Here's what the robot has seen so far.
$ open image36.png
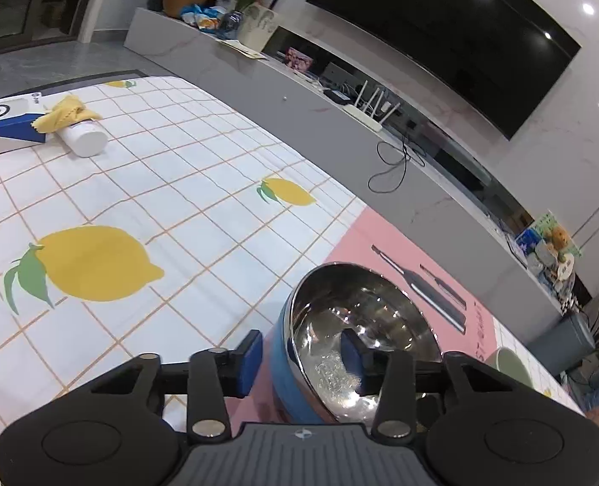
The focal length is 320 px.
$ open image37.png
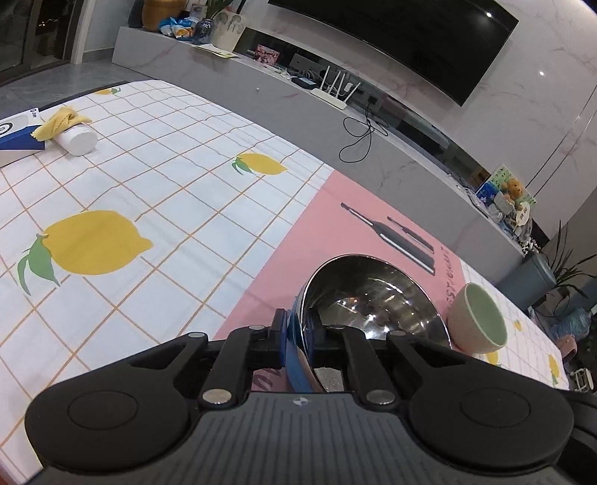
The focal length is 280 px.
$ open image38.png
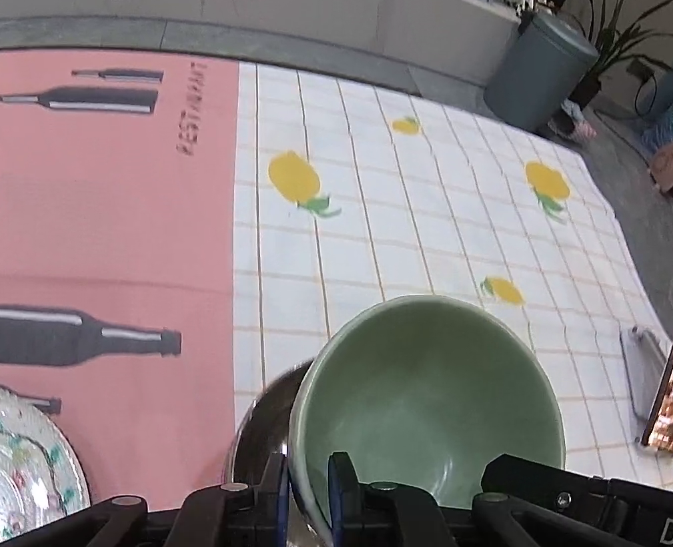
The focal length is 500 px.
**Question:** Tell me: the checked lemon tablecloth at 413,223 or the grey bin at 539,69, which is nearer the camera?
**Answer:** the checked lemon tablecloth

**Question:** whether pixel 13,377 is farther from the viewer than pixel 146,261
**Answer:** no

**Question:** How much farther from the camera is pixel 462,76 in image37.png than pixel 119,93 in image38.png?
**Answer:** 58.5 cm

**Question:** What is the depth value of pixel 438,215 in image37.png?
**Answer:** approximately 135.7 cm

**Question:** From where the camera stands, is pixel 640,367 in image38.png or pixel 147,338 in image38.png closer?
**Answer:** pixel 147,338 in image38.png

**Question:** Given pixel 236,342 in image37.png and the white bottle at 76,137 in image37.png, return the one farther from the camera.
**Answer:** the white bottle at 76,137 in image37.png

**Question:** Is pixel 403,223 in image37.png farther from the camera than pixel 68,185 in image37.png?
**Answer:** yes

